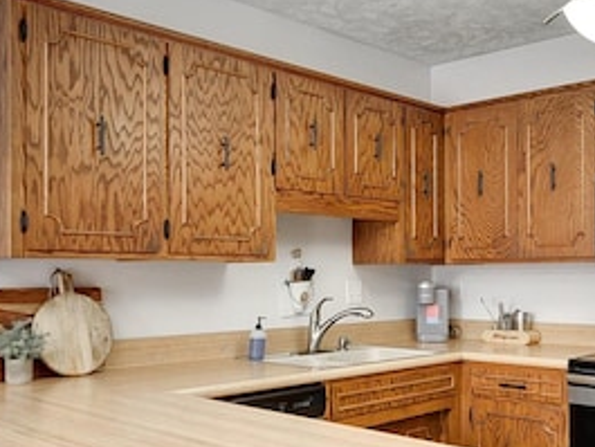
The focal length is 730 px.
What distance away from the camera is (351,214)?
3377mm

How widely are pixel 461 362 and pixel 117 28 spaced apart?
1977mm

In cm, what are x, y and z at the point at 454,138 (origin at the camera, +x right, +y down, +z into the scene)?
(83, -44, 379)

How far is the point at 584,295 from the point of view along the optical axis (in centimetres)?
348

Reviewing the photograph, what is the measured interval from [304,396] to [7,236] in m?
1.12

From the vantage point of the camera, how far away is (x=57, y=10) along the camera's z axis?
244cm

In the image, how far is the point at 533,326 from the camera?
3656 mm

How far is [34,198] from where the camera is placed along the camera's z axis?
7.72 ft

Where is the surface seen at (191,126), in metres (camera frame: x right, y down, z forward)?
(-0.38, -0.35, 2.76)

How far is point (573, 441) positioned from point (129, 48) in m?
2.24

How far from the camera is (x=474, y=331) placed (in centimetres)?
392

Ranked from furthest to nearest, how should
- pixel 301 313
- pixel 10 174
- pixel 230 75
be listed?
1. pixel 301 313
2. pixel 230 75
3. pixel 10 174

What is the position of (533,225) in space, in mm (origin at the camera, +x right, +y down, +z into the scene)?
(1141, 14, 3430)

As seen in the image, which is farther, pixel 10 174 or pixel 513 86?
pixel 513 86

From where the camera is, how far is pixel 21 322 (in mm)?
2550

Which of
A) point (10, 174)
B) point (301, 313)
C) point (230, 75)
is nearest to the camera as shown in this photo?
point (10, 174)

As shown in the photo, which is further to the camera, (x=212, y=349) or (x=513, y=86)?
(x=513, y=86)

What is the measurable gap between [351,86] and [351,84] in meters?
0.01

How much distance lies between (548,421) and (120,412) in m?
1.86

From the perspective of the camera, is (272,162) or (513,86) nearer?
(272,162)

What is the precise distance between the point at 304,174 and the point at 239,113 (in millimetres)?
414

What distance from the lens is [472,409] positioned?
3172 mm

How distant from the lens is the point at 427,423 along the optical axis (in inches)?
125
